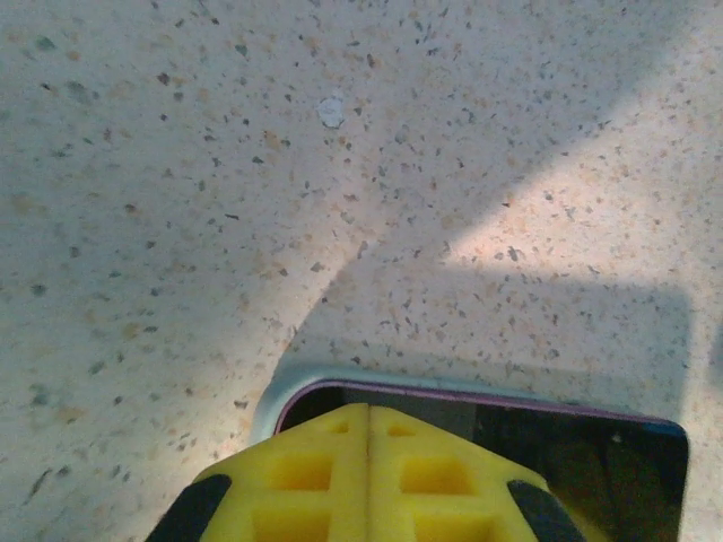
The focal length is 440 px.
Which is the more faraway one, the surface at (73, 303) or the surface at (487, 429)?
surface at (487, 429)
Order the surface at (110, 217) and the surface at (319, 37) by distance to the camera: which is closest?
surface at (110, 217)
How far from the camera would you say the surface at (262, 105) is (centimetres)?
10.6
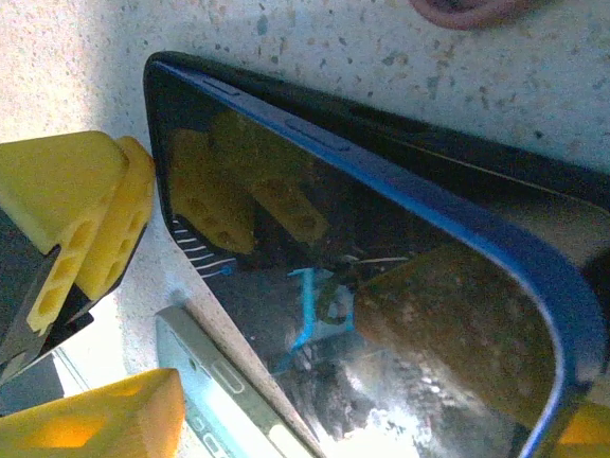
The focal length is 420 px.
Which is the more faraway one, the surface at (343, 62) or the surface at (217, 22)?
surface at (217, 22)
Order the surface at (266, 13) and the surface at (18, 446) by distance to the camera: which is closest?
surface at (18, 446)
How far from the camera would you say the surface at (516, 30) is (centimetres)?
7.2
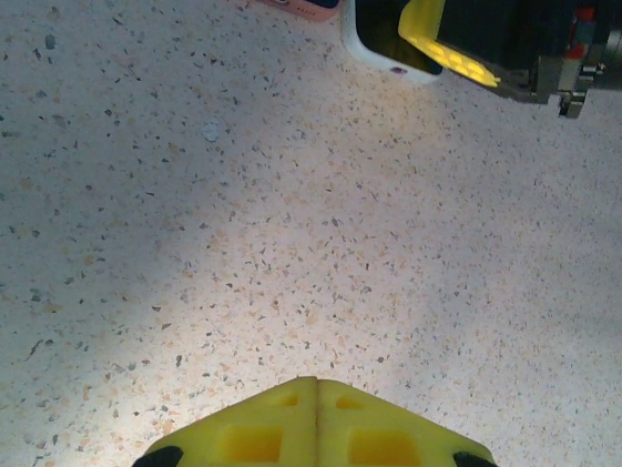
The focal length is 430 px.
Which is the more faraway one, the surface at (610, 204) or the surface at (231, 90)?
surface at (610, 204)
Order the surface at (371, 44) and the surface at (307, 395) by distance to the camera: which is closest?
surface at (307, 395)
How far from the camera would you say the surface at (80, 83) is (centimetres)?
15.8
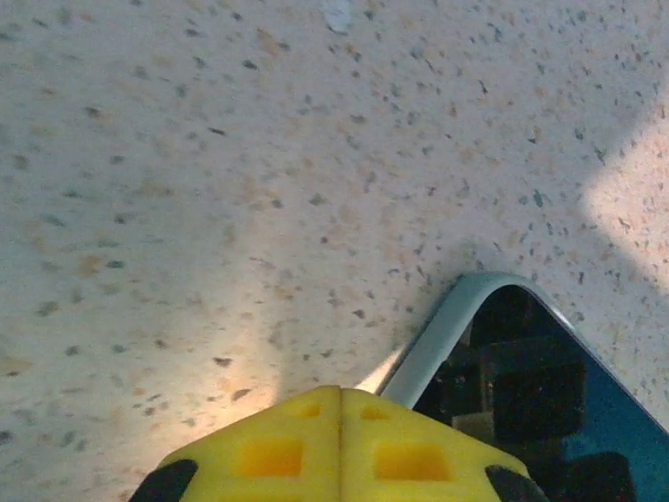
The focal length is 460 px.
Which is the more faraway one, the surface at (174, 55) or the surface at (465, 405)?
surface at (465, 405)
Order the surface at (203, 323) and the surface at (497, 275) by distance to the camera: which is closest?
surface at (203, 323)
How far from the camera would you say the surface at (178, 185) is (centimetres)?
8.4
